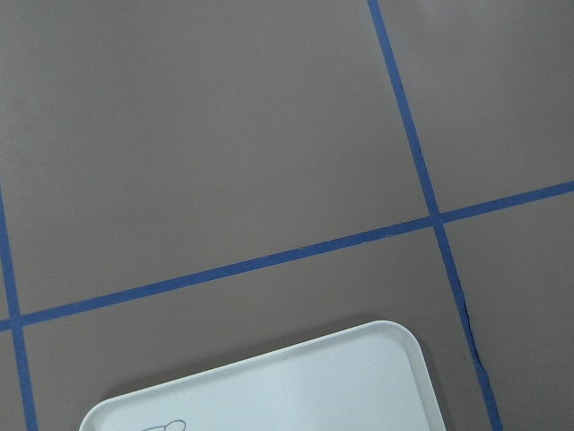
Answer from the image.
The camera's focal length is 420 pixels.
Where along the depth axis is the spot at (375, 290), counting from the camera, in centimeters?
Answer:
About 39 cm.
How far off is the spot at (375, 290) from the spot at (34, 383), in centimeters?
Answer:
About 32 cm.
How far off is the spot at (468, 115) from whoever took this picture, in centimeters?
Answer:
About 41 cm.
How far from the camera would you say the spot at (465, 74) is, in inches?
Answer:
About 16 in.
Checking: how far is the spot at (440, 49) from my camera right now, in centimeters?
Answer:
About 42 cm.
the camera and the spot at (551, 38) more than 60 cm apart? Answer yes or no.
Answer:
No.
